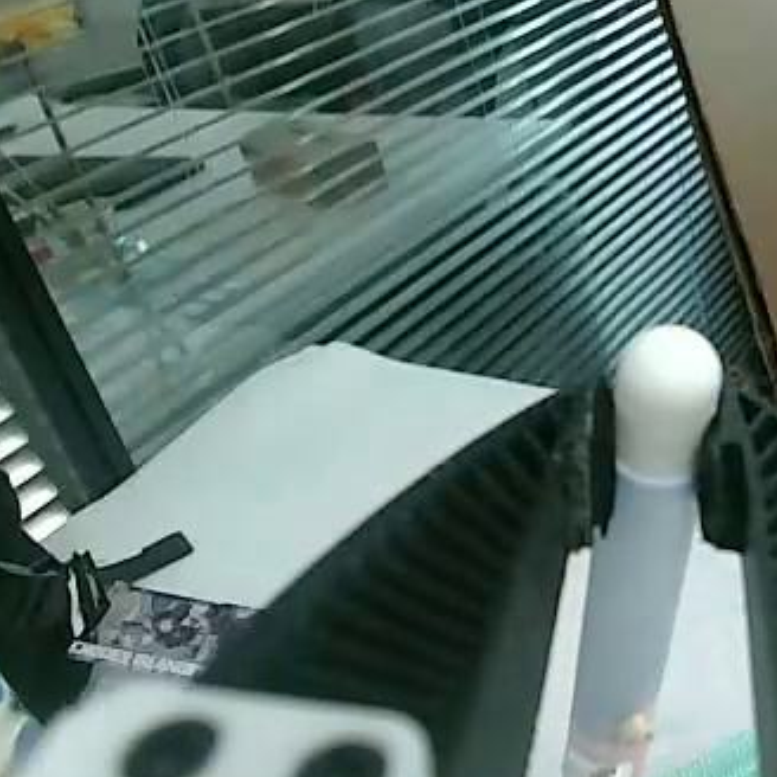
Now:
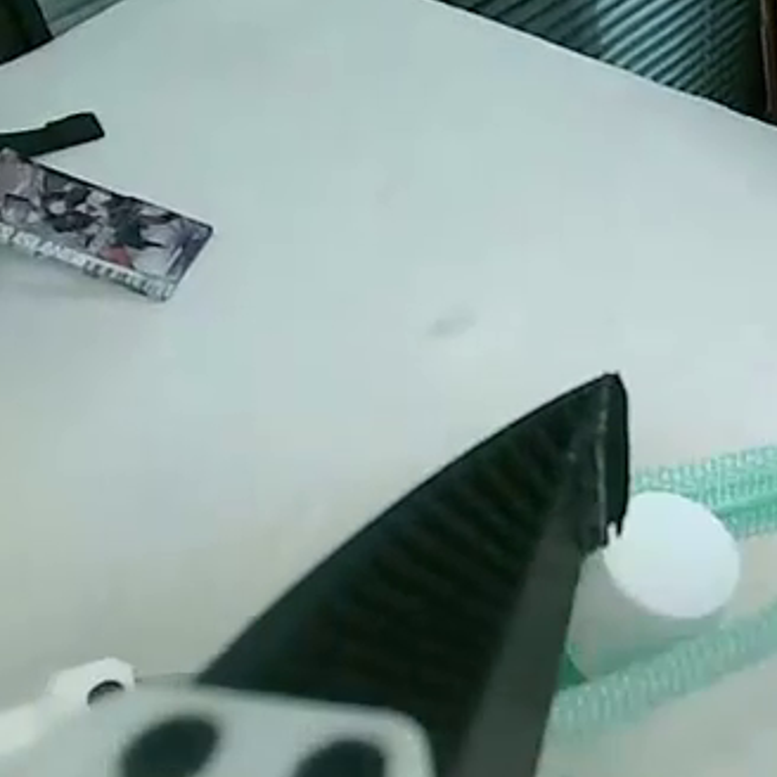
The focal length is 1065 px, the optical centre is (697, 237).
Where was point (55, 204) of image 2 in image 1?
[164, 623]
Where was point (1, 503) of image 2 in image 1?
out of view
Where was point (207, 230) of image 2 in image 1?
hidden
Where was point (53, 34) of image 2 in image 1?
[136, 465]
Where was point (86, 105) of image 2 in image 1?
[173, 526]
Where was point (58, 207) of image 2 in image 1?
[166, 625]
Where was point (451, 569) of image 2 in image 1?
on the gripper
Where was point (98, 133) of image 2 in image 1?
[187, 549]
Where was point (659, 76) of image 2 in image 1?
hidden
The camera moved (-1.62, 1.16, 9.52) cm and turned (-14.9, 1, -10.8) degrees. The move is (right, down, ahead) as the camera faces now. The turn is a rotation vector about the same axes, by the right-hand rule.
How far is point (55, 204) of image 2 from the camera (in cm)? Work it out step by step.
In image 1: (164, 623)
Lens distortion: small
Corrected for the turn = (164, 623) rotated by (14.9, -1, 10.8) degrees = (130, 232)
Parallax in x = 130 − 55 = 75 px
Pixels from centre = 130 − 697 = -567 px
Depth = (focal length × move right − pixels from centre × move ahead) / parallax = (1065 × (-1.62) − (-567) × 9.52) / 75 = (-1725.3 − (-5397.84)) / 75 = 3672.54 / 75 = 49.0 cm
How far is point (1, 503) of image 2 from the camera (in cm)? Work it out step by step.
In image 1: out of view, so can't triangulate
Estimated depth ≈ 40.8 cm
